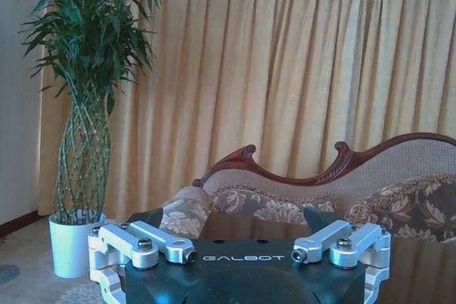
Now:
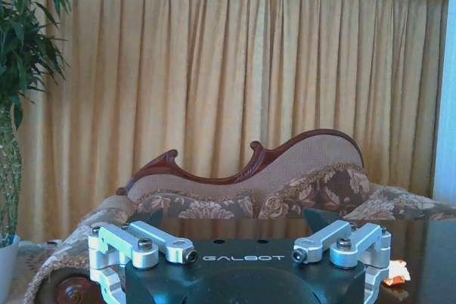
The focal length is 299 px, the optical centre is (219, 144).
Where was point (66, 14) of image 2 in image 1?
[156, 8]
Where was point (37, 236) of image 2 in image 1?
[119, 216]
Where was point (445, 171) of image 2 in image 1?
out of view
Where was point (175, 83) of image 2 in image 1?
[256, 77]
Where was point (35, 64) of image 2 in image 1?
[127, 56]
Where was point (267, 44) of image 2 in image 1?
[360, 36]
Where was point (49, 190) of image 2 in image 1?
[132, 175]
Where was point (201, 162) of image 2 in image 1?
[279, 160]
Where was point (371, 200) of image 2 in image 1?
out of view
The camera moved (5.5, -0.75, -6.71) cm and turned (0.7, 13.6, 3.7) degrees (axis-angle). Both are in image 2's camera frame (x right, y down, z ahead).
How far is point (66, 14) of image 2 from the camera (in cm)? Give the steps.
Match in image 1: (156, 8)
Lens distortion: small
With the camera's turn undone = (156, 8) rotated by (-0.7, -13.6, -3.7) degrees = (67, 8)
Disparity in y = 8 - 14 = -6 px, too small to triangulate
Depth ≈ 229.3 cm
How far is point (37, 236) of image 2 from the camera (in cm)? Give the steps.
Match in image 1: (119, 216)
Lens distortion: small
With the camera's turn undone = (119, 216) rotated by (-0.7, -13.6, -3.7) degrees = (37, 238)
Disparity in y = 238 - 236 = 2 px, too small to triangulate
Depth ≈ 235.4 cm
